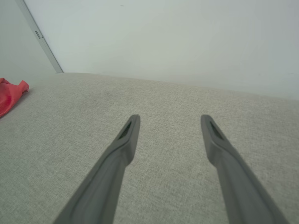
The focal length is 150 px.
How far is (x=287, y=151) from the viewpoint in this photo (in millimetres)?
150

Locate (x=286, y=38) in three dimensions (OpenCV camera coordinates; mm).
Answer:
(309, -167, 297)

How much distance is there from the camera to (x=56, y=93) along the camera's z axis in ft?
1.289

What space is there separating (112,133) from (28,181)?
0.113 m

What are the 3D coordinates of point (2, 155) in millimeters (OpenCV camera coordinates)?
(-220, 65, 243)

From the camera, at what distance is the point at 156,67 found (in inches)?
21.21

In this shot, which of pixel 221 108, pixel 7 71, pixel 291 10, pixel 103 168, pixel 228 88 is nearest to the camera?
pixel 103 168

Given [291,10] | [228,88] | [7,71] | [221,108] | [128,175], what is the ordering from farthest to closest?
[7,71], [228,88], [291,10], [221,108], [128,175]

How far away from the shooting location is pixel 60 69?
0.895 meters

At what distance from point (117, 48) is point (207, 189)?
572mm

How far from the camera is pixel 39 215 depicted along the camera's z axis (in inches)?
6.25

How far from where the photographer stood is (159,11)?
1.373 ft

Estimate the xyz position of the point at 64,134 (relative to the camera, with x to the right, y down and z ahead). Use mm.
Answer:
(-130, 34, 250)

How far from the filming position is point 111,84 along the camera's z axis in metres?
0.395

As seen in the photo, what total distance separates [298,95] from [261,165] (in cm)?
35.4

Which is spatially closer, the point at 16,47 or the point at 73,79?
the point at 73,79

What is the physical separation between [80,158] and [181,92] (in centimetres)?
20.5

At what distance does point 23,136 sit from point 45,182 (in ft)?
0.412

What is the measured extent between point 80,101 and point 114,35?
0.341m

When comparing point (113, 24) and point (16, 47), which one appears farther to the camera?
point (16, 47)

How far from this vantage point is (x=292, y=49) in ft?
0.986

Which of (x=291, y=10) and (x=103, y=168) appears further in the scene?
(x=291, y=10)

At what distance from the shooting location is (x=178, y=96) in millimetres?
289
